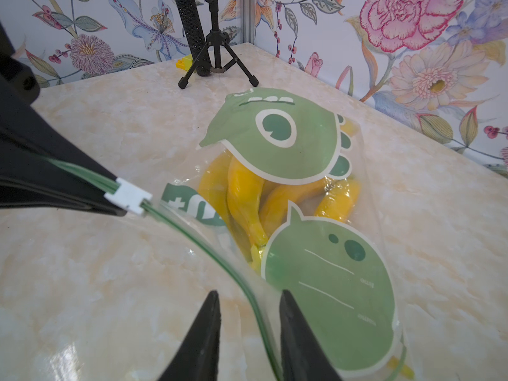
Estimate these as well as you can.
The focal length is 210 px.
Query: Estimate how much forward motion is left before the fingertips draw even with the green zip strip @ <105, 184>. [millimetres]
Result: 6 millimeters
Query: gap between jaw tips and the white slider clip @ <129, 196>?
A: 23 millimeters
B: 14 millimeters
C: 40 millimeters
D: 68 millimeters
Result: D
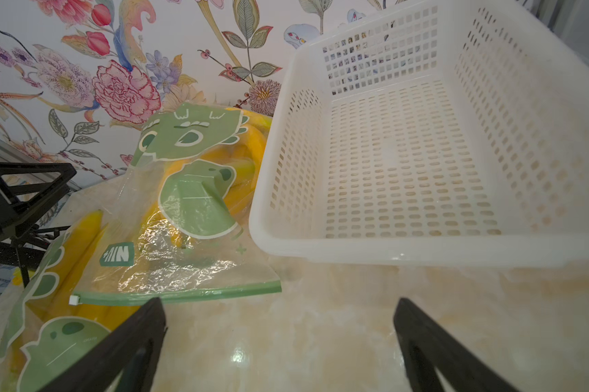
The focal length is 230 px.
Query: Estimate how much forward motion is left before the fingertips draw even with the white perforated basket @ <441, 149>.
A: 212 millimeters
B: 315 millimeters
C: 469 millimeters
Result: A
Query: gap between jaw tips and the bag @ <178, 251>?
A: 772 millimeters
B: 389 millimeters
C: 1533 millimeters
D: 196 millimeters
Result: D
